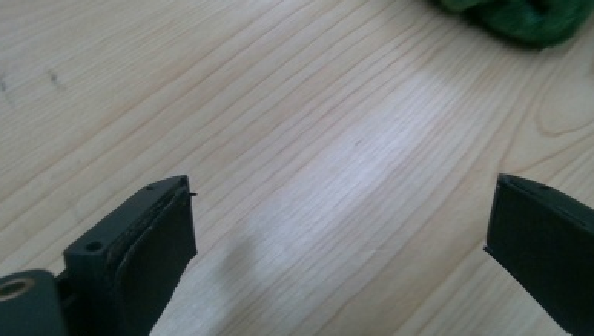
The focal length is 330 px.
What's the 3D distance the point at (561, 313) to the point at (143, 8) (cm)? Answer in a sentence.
As the crow flies, the point at (561, 313) to the point at (143, 8) is 20.6 cm.
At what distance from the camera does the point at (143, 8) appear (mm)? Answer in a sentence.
From the lens, the point at (143, 8) is about 172 mm away.
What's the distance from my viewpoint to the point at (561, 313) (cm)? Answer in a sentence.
Looking through the camera, the point at (561, 313) is about 7.1 cm away.
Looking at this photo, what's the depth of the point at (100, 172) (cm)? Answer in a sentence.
The point at (100, 172) is at a depth of 13.8 cm.
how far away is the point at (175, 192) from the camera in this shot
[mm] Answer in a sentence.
Seen from the camera, the point at (175, 192) lies at a depth of 84 mm.
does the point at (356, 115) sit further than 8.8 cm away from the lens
Yes.
